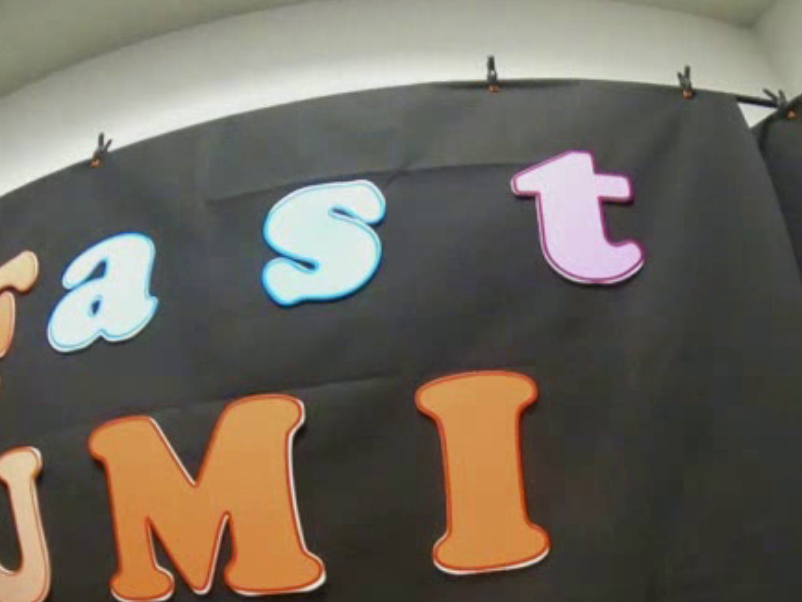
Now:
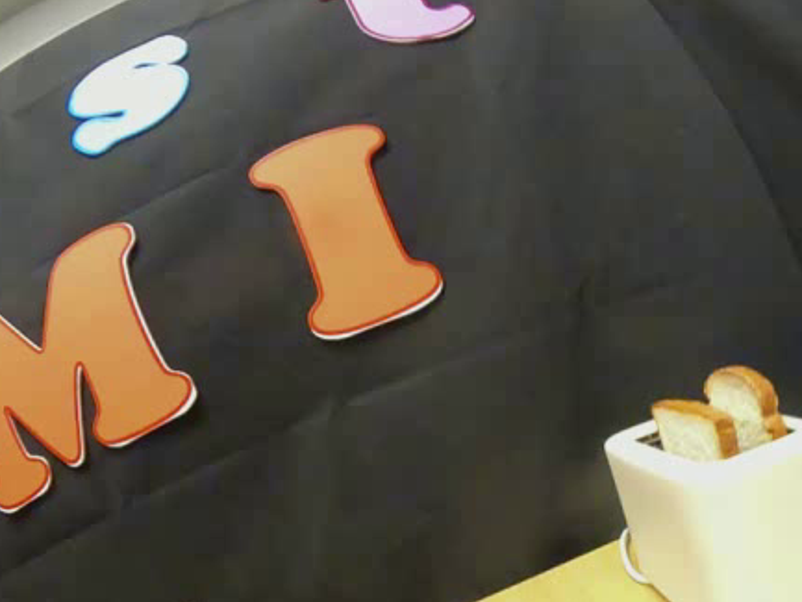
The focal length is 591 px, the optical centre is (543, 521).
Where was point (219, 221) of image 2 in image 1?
[380, 429]
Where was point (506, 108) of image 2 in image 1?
[646, 387]
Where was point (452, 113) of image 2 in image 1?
[598, 380]
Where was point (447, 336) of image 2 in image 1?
[540, 593]
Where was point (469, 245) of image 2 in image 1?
[580, 519]
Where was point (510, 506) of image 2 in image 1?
out of view
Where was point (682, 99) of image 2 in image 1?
[795, 395]
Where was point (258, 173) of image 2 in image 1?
[423, 396]
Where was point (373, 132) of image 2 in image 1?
[528, 384]
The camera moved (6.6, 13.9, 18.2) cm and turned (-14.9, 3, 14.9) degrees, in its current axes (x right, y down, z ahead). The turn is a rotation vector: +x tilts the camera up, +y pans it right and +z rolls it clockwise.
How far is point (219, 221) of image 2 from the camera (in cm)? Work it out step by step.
In image 1: (380, 429)
Lens distortion: too large to triangulate
Estimated depth ≈ 53.7 cm
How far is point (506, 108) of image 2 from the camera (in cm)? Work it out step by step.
In image 1: (646, 387)
Lens distortion: too large to triangulate
Estimated depth ≈ 57.6 cm
